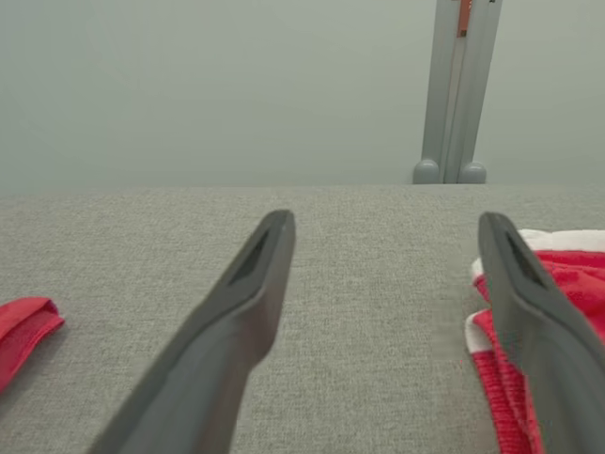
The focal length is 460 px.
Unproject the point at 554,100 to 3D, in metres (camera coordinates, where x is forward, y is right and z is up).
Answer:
(0.587, 0.351, 0.177)

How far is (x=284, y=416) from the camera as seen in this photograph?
19.2 centimetres

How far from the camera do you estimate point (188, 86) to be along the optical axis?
24.31 inches

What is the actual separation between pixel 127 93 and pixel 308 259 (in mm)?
464

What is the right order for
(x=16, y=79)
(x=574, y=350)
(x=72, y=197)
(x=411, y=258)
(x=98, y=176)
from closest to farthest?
(x=574, y=350)
(x=411, y=258)
(x=72, y=197)
(x=16, y=79)
(x=98, y=176)

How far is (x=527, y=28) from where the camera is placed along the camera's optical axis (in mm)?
537

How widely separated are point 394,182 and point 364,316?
47.8 centimetres

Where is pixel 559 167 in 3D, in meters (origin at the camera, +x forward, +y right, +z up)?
(0.645, 0.390, 0.090)

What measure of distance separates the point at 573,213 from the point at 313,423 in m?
0.246

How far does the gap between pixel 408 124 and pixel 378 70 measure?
0.089m

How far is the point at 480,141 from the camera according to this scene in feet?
2.070

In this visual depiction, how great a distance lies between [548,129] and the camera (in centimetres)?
61.2

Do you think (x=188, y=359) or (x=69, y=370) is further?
(x=69, y=370)

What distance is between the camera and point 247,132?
65.0 centimetres

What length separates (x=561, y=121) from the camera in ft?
1.980

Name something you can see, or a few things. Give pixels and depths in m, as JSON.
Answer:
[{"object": "upright post", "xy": [481, 39], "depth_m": 0.553}]

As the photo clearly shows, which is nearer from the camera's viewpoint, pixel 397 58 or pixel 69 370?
pixel 69 370

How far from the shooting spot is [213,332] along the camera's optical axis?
7.3 cm
